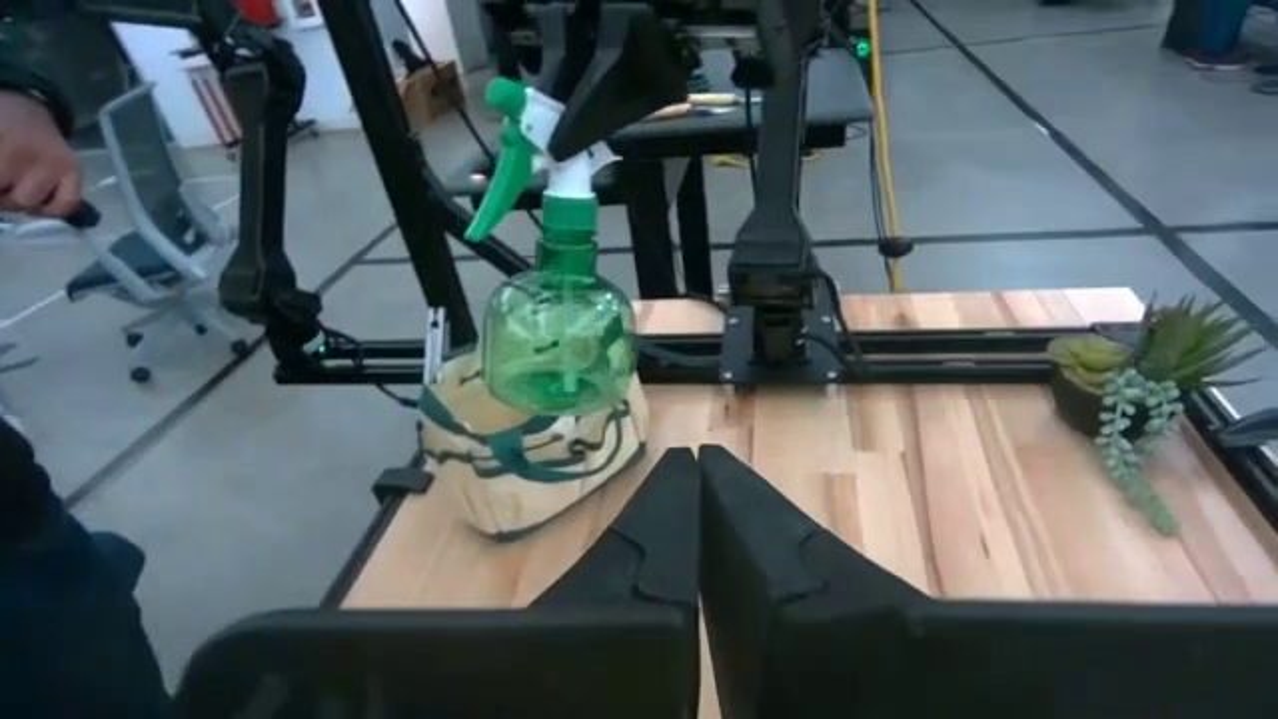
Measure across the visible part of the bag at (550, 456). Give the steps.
Actual size ~ 18.3 cm
Endpoints: (422, 434), (623, 469)
Size in pixels = sqrt((623 - 422)**2 + (469 - 434)**2) = 204 px
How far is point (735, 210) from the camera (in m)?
3.092
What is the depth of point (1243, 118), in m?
3.273
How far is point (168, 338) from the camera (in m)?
2.944
